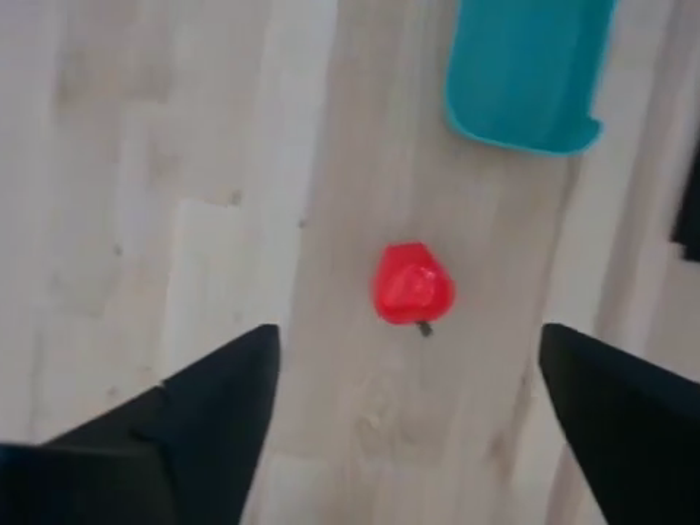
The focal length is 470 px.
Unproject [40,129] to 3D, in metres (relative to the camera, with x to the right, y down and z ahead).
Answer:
(-0.217, -0.094, 0.339)

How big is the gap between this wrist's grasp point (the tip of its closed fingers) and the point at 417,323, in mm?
244

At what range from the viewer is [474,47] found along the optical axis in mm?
329

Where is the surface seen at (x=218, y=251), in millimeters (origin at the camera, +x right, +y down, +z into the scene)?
(-96, -8, 349)

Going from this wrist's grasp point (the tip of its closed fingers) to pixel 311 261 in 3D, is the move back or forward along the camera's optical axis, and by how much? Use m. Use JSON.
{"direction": "forward", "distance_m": 0.241}

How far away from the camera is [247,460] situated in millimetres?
88

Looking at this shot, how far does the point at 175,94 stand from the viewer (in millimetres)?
337

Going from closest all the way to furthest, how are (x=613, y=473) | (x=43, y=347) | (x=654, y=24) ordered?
(x=613, y=473) → (x=654, y=24) → (x=43, y=347)

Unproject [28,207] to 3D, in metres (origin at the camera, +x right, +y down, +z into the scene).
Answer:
(-0.229, -0.039, 0.346)

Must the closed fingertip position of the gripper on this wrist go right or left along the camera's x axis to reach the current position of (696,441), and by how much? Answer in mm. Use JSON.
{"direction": "right", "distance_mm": 32}

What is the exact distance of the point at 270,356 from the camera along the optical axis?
3.90 inches

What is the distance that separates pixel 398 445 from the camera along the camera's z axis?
0.368 m

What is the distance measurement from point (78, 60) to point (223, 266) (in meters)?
0.172

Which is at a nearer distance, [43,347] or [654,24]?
[654,24]

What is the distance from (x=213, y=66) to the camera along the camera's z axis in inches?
13.15

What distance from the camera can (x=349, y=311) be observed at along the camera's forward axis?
354mm

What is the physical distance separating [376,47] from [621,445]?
31.4 cm

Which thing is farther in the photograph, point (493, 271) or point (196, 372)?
point (493, 271)

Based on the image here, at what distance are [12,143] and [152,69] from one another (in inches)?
4.41

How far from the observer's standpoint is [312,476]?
0.371m

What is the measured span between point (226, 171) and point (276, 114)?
54 millimetres

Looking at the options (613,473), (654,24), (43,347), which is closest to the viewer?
(613,473)

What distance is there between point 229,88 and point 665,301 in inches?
14.27

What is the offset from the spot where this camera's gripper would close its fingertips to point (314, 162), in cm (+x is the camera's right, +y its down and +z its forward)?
(-4.0, -9.2, 23.2)

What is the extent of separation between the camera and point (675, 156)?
1.111ft

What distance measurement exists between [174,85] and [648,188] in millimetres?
353

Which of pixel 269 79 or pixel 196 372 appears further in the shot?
pixel 269 79
